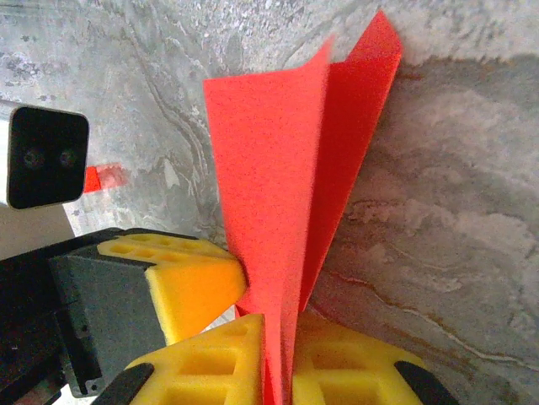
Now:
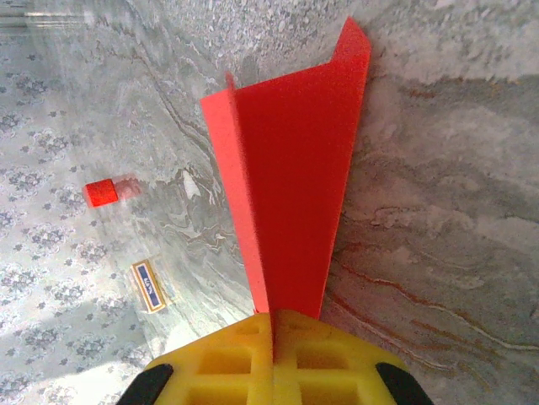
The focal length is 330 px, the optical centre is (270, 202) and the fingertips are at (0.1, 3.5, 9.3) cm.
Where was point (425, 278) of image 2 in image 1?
[400, 279]
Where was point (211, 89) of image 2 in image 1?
[195, 72]
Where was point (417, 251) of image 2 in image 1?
[393, 248]
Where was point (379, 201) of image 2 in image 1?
[357, 193]
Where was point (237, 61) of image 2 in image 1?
[222, 41]
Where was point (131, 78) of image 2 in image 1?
[119, 61]
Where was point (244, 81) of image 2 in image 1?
[228, 63]
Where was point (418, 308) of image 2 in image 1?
[391, 311]
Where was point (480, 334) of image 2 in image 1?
[454, 342]
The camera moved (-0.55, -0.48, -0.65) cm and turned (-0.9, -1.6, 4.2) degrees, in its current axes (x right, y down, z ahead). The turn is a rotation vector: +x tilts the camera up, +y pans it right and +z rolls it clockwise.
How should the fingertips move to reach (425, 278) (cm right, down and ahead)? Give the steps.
Same point in image 1: (400, 279)
Lens distortion: small
With the camera's turn undone = (400, 279) rotated by (0.9, 1.6, -4.2) degrees = (415, 264)
Parallax in y = 264 - 278 = -14 px
Pixels from centre = 264 - 202 = 62 px
Depth = (focal length * move down - pixels from centre * move ahead) / parallax = (330 * (-0.48) - 62 * (-0.65)) / (-14) = (-158.4 - (-40.3)) / (-14) = -118.1 / (-14) = 8.4 cm
Right of the camera = (x - centre x) * depth / focal length = (425 - 270) * 8.4 / 330 = 3.9 cm
Down from the camera = (y - centre y) * depth / focal length = (278 - 202) * 8.4 / 330 = 1.9 cm
From the fingertips = (right, down, depth) - fingertips = (3.9, 1.9, 8.4) - (0.1, 3.5, 9.3) = (3.8, -1.6, -0.9) cm
Would the fingertips close on that exact spot? maybe
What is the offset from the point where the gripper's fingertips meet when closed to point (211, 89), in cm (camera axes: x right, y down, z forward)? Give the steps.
Same point in image 1: (195, 72)
Lens distortion: small
With the camera's turn undone = (195, 72) rotated by (0.9, 1.6, -4.2) degrees = (195, 72)
Parallax in y = 72 - 89 = -17 px
Pixels from centre = 72 - 202 = -130 px
Depth = (focal length * move down - pixels from centre * move ahead) / parallax = (330 * (-0.48) - (-130) * (-0.65)) / (-17) = (-158.4 - 84.5) / (-17) = -242.9 / (-17) = 14.3 cm
Right of the camera = (x - centre x) * depth / focal length = (211 - 270) * 14.3 / 330 = -2.6 cm
Down from the camera = (y - centre y) * depth / focal length = (89 - 202) * 14.3 / 330 = -4.9 cm
From the fingertips = (right, down, depth) - fingertips = (-2.6, -4.9, 14.3) - (0.1, 3.5, 9.3) = (-2.7, -8.4, 5.0) cm
Would the fingertips close on that exact spot? no
